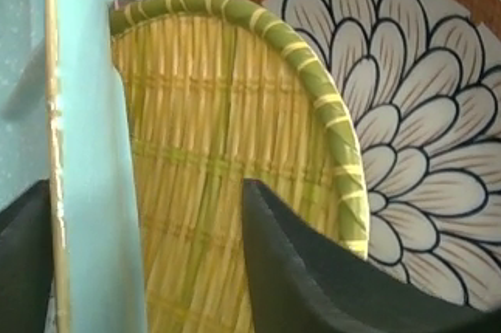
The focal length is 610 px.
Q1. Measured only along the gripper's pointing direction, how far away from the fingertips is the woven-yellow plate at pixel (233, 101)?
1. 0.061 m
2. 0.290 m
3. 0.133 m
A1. 1.

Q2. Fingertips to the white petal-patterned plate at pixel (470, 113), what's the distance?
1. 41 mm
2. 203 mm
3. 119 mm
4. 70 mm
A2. 3.

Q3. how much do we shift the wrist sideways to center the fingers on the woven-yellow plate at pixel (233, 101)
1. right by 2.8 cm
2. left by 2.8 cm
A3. 1.

